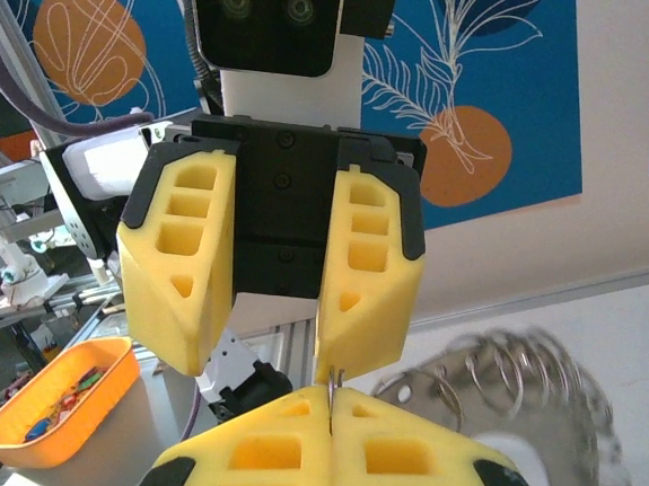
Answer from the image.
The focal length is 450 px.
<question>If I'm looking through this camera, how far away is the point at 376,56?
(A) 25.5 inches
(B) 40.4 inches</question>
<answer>A</answer>
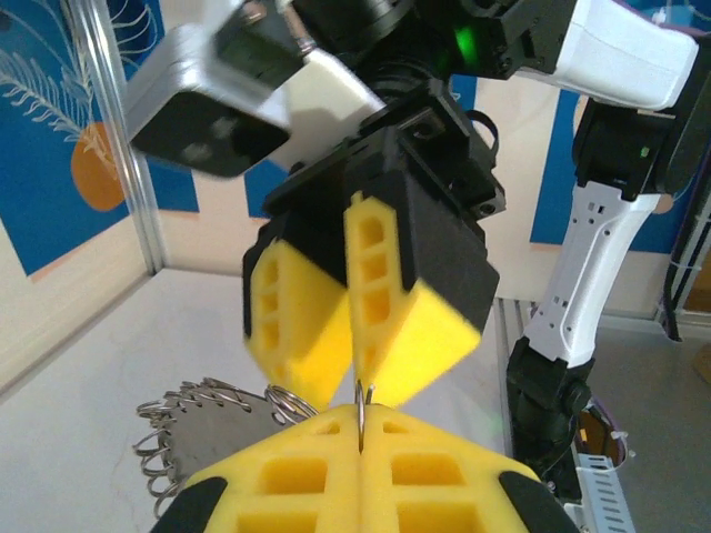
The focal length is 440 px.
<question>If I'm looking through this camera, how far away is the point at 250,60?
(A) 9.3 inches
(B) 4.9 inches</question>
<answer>B</answer>
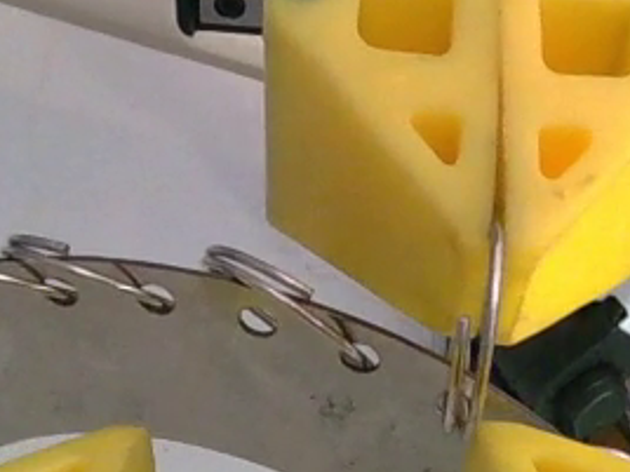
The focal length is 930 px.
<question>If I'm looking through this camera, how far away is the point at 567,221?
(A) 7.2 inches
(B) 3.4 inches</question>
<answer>B</answer>
